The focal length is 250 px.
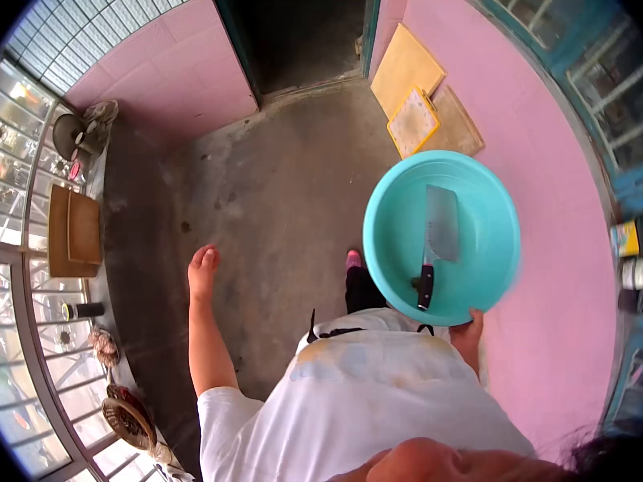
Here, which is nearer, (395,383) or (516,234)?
(395,383)

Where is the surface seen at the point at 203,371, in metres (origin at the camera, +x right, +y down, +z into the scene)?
(-0.212, 0.232, 0.359)

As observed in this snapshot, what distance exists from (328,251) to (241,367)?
901mm

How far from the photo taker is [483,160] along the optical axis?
5.328 ft

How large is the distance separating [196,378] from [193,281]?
206 mm

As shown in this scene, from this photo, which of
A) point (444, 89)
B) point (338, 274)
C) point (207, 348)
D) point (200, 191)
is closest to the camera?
point (207, 348)

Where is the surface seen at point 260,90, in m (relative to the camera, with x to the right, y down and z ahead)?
(-0.422, -1.030, 1.416)

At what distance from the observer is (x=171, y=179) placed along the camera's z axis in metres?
1.500

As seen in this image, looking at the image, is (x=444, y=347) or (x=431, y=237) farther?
(x=431, y=237)

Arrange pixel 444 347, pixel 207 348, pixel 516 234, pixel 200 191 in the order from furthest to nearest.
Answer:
pixel 200 191
pixel 516 234
pixel 207 348
pixel 444 347

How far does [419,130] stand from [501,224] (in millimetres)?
915

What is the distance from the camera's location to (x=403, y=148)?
139.0 cm

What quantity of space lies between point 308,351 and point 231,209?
137.1 centimetres

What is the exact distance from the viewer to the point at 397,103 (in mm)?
1315

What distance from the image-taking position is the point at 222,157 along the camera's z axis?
4.976 ft

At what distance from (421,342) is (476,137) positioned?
96.6cm

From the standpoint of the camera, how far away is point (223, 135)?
1535 millimetres

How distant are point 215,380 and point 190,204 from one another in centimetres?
144.6

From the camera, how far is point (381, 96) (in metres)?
1.434

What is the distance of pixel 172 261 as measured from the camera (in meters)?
1.332

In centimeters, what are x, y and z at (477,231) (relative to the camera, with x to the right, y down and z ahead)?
(41.9, -2.5, 56.7)

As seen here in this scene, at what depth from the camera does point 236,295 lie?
4.560ft

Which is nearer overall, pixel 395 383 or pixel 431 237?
pixel 395 383
